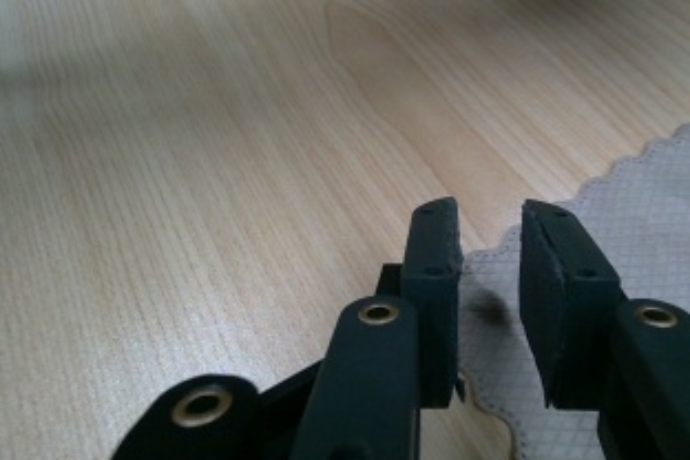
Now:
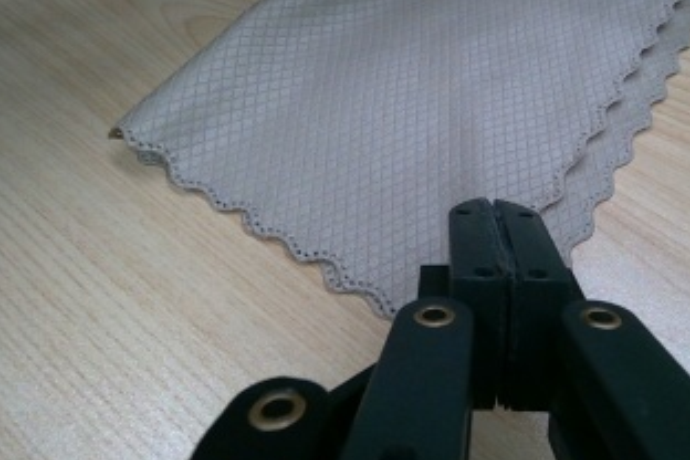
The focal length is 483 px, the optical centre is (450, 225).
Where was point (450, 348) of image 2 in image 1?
on the gripper
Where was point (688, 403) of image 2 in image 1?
on the gripper
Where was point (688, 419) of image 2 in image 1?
on the gripper
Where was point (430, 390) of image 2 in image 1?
on the gripper
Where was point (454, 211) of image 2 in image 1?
on the gripper
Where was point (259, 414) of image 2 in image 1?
on the gripper
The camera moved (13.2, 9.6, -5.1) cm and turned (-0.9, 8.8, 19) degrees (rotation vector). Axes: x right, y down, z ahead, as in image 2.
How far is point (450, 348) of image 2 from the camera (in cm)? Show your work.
In image 1: it moves with the camera, so can't triangulate
Depth ≈ 6.3 cm
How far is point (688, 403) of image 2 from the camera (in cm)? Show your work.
In image 1: it moves with the camera, so can't triangulate
Depth ≈ 5.3 cm
